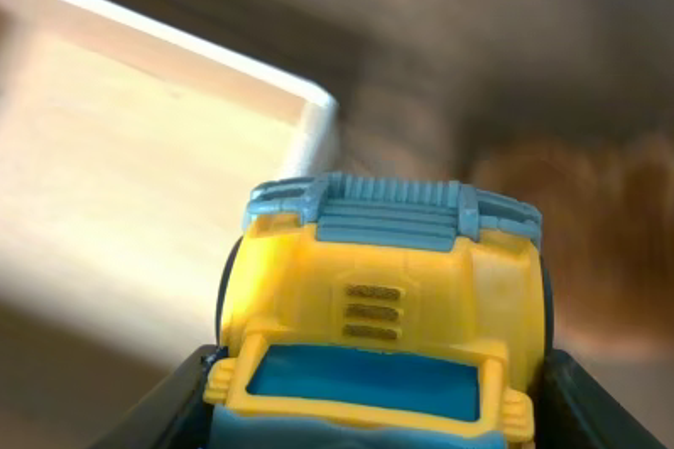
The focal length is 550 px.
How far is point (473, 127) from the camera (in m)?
0.290
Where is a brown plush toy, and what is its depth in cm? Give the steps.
Location: (654, 228)
Opposite edges: (621, 150), (626, 357)
Size in the image = sqrt((626 - 621)^2 + (357 - 150)^2) = 207 px
Actual size: about 10.8 cm
Depth = focal length * actual size / size in the image = 550 * 10.8 / 207 = 28.7 cm
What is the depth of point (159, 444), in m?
0.066
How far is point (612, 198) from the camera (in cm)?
28.9
